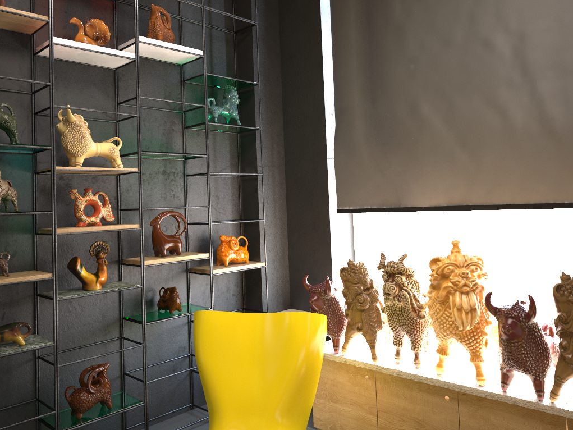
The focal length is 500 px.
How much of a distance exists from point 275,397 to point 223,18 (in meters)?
2.79

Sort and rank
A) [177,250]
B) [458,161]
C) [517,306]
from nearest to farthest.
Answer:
1. [517,306]
2. [458,161]
3. [177,250]

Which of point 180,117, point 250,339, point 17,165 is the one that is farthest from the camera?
point 180,117

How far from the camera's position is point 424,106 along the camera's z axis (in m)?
3.05

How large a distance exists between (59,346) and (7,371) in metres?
0.28

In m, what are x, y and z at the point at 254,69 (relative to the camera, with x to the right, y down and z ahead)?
(-0.24, -1.11, 3.71)

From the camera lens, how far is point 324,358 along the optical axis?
2926 millimetres

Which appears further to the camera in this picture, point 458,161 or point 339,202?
point 339,202

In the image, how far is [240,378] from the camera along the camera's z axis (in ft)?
7.58

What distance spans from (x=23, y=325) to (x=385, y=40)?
271 cm

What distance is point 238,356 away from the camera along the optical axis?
2.34 metres

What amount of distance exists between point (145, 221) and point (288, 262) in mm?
1216

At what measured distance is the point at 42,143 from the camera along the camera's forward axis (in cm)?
279

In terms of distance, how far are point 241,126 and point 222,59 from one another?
0.63 metres

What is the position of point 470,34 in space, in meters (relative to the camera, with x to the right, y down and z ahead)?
(1.08, -1.05, 2.84)

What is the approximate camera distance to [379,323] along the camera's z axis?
107 inches

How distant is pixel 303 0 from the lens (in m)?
3.71

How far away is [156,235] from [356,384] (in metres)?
1.47

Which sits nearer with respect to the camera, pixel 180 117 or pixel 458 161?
pixel 458 161

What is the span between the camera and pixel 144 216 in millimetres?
3249

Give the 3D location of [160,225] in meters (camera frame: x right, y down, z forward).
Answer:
(-0.84, 0.07, 3.34)

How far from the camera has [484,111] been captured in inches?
110
